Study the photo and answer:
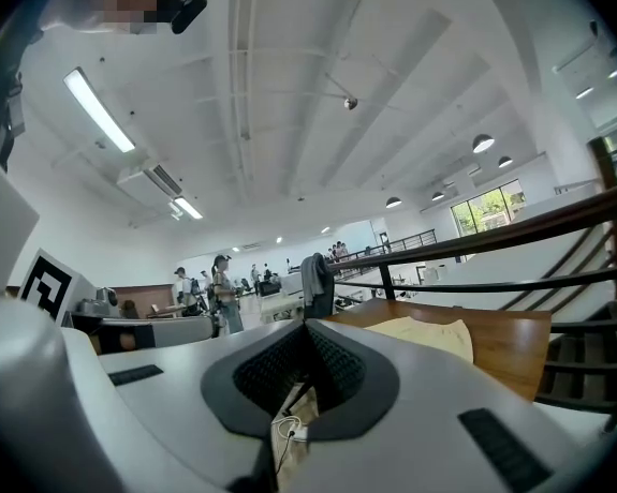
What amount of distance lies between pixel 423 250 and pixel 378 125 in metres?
3.407

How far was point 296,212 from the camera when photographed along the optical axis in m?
4.945

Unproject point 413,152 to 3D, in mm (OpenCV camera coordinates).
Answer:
(2961, -2616, 3660)

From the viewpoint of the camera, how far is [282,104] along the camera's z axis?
2.015 m

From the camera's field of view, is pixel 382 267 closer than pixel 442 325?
No

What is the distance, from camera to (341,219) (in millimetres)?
5113

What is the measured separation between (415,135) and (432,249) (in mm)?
4175

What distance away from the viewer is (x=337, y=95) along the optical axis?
1.854 m

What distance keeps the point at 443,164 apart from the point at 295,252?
234.21 inches

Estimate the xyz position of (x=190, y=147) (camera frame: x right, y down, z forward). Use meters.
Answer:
(-2.031, -1.692, 2.125)

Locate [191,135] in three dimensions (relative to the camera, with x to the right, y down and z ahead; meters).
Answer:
(-1.878, -1.767, 1.922)

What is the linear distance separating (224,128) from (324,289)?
2.778 meters

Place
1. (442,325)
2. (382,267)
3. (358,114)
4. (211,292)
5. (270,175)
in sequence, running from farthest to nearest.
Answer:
(270,175) > (358,114) > (211,292) > (382,267) > (442,325)

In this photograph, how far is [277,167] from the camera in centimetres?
356.8

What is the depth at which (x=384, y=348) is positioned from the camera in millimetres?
62

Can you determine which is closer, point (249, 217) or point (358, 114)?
point (358, 114)

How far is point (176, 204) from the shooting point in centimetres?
256.3

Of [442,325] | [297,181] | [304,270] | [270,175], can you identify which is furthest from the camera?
[297,181]

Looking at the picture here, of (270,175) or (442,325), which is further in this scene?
(270,175)

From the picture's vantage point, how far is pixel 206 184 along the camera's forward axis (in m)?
3.220

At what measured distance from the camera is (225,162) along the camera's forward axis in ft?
9.208

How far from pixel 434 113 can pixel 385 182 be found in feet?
9.313

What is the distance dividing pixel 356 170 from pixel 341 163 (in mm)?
689
